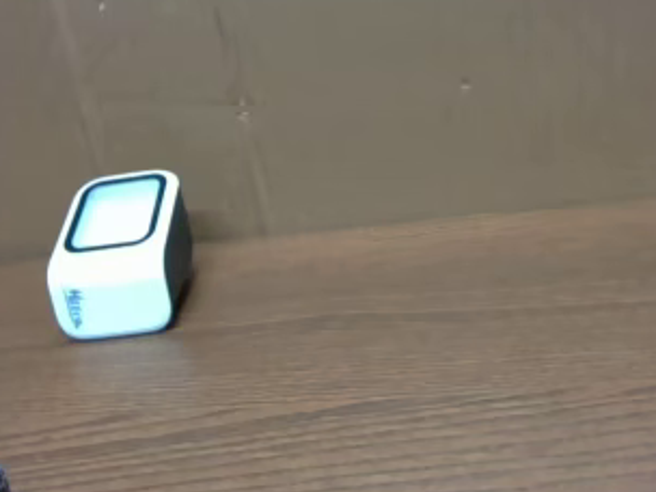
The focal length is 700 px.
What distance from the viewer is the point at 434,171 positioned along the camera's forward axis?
61.8 centimetres

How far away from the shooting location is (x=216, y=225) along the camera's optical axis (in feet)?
2.211

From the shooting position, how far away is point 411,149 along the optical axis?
0.612m

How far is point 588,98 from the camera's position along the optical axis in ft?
1.868

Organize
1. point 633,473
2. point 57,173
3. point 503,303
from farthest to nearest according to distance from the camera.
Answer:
1. point 57,173
2. point 503,303
3. point 633,473

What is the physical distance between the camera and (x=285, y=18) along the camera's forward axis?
1.904ft

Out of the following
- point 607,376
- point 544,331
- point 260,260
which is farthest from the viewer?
point 260,260

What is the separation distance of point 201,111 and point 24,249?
25.1cm

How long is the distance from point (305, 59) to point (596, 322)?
0.319m

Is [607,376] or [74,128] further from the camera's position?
[74,128]

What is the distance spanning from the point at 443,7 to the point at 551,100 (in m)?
0.118

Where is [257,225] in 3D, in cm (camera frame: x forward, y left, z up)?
(66.7, 6.6, 1.9)

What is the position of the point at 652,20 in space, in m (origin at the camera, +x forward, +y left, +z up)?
(0.536, -0.254, 0.176)

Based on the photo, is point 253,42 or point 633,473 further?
point 253,42

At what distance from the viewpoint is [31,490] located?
0.392 m

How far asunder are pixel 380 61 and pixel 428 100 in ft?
0.169

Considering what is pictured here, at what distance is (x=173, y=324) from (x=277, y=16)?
26.5 cm

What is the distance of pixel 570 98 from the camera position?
57.2cm

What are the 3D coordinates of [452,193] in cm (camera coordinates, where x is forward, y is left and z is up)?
(62.3, -11.1, 4.7)

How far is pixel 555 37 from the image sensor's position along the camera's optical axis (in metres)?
0.553

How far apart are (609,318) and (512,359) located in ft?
0.251

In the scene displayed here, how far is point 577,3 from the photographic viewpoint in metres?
0.539
